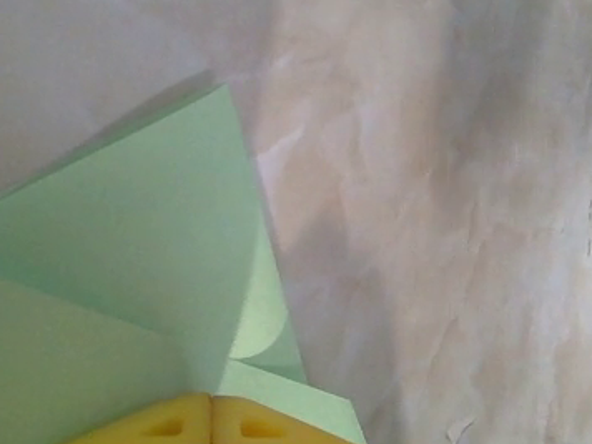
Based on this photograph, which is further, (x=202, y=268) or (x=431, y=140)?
(x=431, y=140)

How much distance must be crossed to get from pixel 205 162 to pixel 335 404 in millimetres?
57

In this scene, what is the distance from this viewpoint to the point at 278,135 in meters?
0.109

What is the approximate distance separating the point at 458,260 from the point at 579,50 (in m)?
0.107

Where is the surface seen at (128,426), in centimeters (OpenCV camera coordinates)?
(-2.1, 2.5, 8.0)

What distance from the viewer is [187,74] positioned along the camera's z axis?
91 mm

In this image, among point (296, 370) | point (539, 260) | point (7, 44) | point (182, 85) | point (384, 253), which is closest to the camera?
point (7, 44)

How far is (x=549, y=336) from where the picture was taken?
0.758ft

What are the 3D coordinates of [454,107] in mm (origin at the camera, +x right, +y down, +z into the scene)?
(37, -27, 160)

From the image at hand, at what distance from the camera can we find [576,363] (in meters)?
0.259

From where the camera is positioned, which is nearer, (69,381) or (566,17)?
(69,381)

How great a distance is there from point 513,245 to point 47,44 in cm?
15.5

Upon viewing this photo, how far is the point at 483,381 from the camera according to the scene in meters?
0.188

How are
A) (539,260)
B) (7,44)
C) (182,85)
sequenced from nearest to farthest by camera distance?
1. (7,44)
2. (182,85)
3. (539,260)

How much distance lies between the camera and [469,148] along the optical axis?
6.63 inches

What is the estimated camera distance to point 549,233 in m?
0.221

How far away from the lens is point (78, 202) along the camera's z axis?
0.079 metres

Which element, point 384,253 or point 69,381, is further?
point 384,253

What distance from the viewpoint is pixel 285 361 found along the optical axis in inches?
4.53

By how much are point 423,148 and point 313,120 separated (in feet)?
0.136

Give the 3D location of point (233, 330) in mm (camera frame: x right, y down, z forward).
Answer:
(-10, 17, 103)

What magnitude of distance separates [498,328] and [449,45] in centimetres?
8.3
